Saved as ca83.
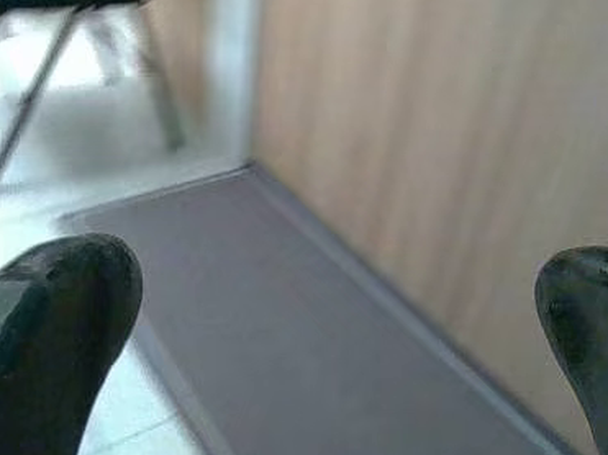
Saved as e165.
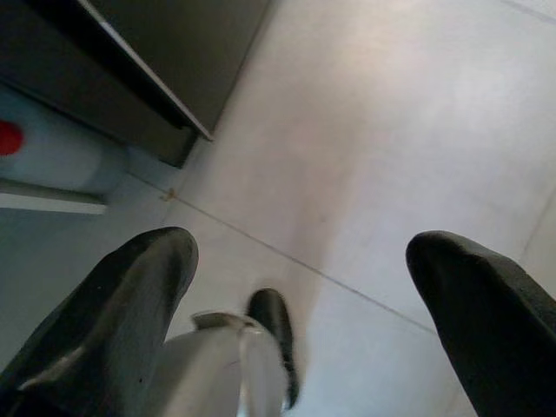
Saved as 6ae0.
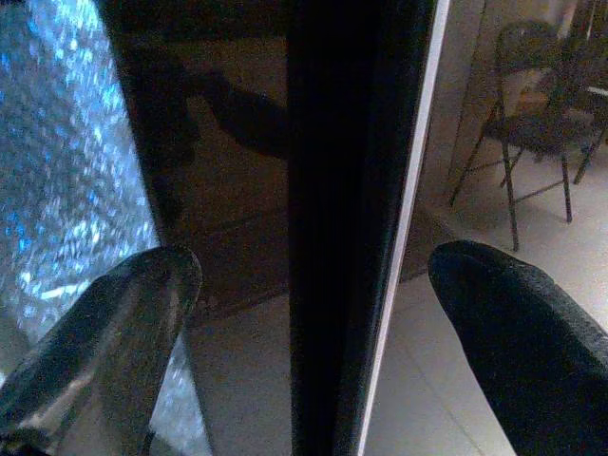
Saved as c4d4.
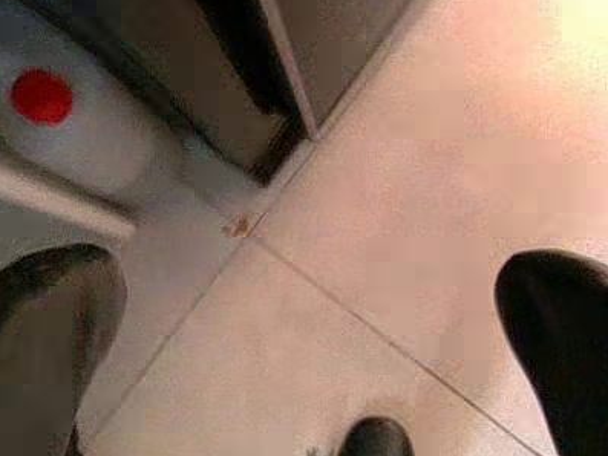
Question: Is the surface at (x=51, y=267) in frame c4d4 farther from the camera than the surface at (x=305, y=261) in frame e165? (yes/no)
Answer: No

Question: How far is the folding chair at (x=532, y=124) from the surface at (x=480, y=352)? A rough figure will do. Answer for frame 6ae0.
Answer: ~66 millimeters

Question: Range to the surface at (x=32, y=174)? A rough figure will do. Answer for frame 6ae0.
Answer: ~174 millimeters

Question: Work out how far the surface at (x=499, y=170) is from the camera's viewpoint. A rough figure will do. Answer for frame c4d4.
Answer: ~631 millimeters

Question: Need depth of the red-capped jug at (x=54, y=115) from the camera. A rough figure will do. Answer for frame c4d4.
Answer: ~458 millimeters

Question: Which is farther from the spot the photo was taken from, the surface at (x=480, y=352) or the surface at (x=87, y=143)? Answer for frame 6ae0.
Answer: The surface at (x=87, y=143)

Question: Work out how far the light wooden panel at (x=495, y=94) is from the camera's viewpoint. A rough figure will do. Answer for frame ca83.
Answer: ~895 millimeters

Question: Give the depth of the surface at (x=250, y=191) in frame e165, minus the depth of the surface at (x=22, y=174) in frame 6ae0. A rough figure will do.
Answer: 441 millimeters

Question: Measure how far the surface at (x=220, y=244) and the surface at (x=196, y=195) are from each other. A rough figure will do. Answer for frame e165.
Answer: ~97 millimeters

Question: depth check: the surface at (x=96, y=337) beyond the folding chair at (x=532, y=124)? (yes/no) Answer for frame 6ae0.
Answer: No

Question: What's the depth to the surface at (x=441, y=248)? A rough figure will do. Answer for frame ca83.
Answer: ~1070 millimeters

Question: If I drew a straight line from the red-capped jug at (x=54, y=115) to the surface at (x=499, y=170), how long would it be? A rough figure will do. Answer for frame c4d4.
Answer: ~428 millimeters

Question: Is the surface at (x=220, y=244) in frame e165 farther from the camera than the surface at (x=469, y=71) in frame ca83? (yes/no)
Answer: No

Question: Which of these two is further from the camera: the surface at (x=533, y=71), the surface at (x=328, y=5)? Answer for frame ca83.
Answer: The surface at (x=328, y=5)

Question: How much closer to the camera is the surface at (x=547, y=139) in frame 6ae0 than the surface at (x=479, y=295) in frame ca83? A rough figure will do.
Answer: 921 millimeters

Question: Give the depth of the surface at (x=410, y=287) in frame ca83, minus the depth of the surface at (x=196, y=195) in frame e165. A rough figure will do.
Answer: 540 millimeters

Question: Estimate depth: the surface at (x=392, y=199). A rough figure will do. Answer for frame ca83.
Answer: ~1133 millimeters

